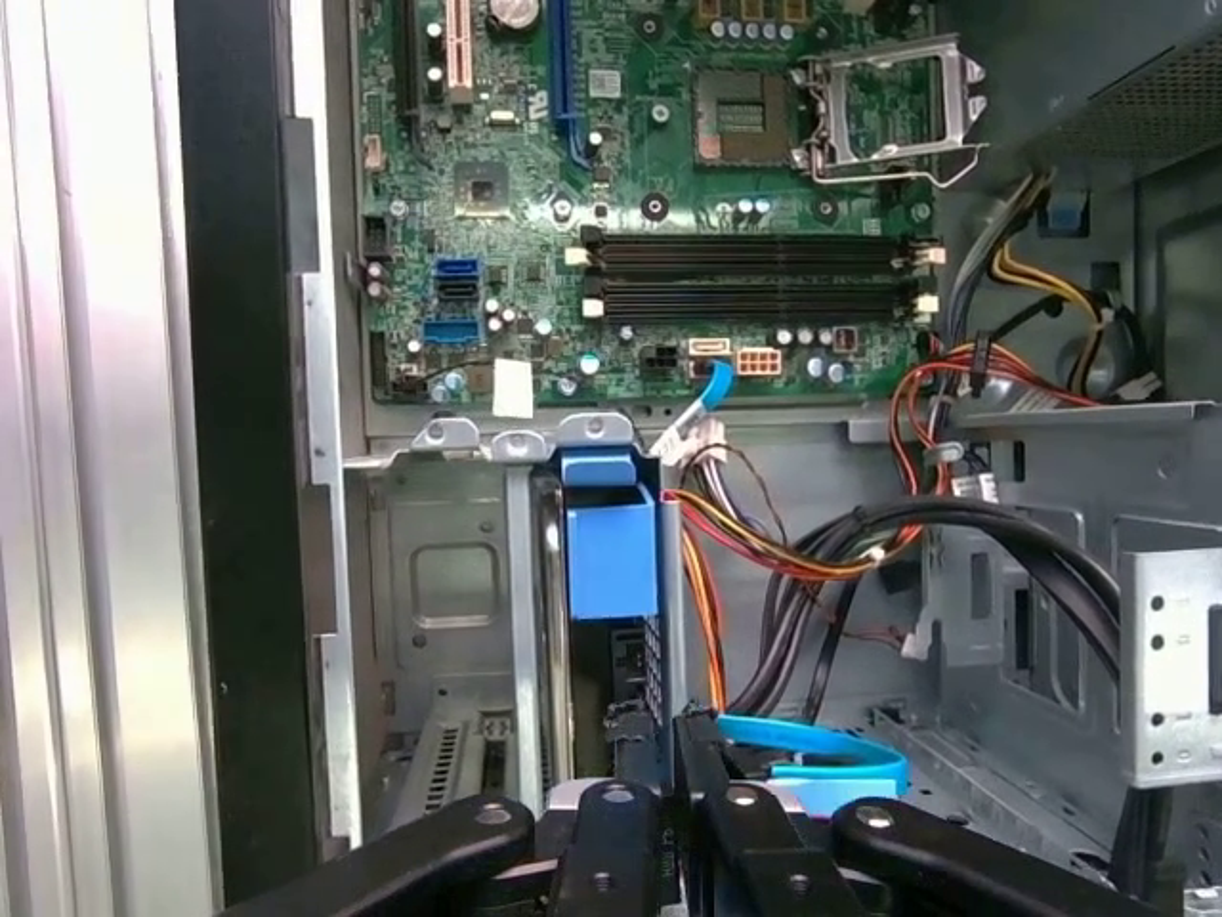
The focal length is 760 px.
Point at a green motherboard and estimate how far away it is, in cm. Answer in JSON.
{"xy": [587, 205], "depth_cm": 31.9}
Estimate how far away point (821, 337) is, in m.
0.322
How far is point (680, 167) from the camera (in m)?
0.324
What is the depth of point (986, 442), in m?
0.309
